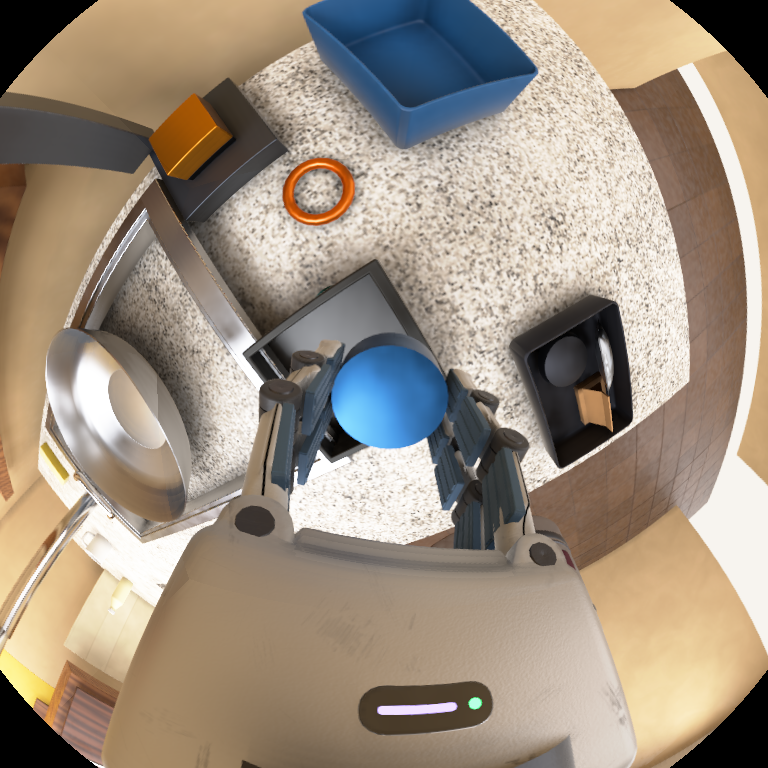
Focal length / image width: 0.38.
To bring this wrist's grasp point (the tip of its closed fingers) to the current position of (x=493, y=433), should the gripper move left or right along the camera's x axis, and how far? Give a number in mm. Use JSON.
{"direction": "right", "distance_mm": 42}

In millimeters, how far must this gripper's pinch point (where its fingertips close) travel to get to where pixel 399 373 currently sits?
21

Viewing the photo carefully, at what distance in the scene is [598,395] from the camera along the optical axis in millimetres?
278

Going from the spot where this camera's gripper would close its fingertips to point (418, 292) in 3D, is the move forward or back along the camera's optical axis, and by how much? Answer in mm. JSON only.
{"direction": "forward", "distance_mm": 124}

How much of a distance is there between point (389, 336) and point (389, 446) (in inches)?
2.38

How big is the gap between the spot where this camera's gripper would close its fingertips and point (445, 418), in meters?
0.036

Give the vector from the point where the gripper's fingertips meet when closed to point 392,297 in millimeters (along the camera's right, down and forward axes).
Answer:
(4, -79, 64)

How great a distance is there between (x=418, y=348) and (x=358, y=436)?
58mm

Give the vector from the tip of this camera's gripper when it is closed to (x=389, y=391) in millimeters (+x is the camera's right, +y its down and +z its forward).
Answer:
(1, -9, -4)

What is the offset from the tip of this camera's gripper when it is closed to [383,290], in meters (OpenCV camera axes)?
(-0.003, -0.084, 0.062)

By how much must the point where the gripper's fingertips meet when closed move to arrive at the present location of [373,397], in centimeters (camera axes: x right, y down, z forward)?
(-0.7, -0.6, -0.2)

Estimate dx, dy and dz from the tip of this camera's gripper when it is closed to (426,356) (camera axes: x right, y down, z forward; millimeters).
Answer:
(18, -26, -10)

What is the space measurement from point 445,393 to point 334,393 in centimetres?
5.6

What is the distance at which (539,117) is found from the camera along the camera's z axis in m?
0.181

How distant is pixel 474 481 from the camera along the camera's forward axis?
115mm

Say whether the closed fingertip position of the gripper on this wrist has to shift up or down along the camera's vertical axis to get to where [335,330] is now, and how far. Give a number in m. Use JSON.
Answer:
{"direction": "up", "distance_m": 0.063}

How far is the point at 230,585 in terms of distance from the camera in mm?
32

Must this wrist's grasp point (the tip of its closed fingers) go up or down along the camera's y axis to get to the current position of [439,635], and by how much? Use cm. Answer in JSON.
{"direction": "down", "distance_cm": 2.5}

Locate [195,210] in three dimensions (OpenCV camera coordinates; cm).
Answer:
(-18.3, -16.9, 20.3)

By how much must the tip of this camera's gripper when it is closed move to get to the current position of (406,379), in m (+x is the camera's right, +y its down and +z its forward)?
(0.009, -0.015, -0.007)
